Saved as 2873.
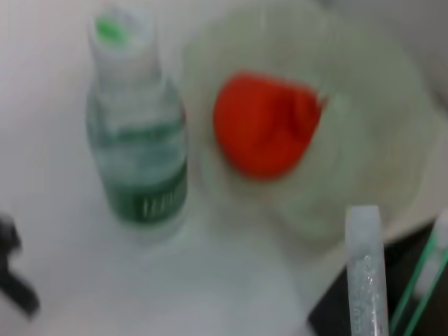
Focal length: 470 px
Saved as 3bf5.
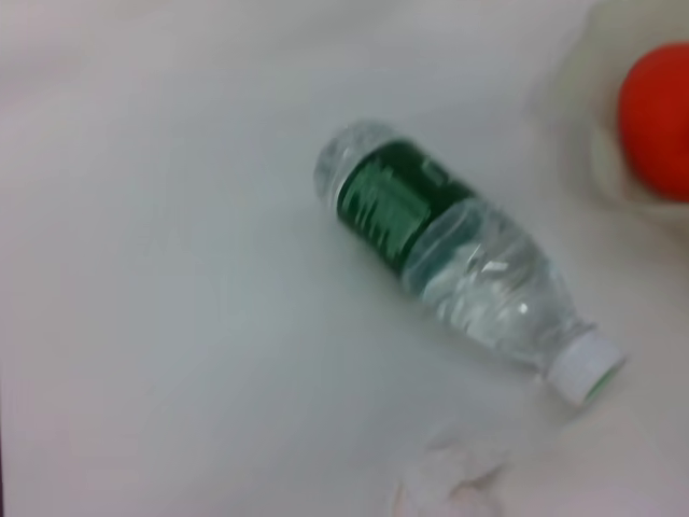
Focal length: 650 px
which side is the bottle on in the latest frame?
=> right
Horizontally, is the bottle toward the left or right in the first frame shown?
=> left
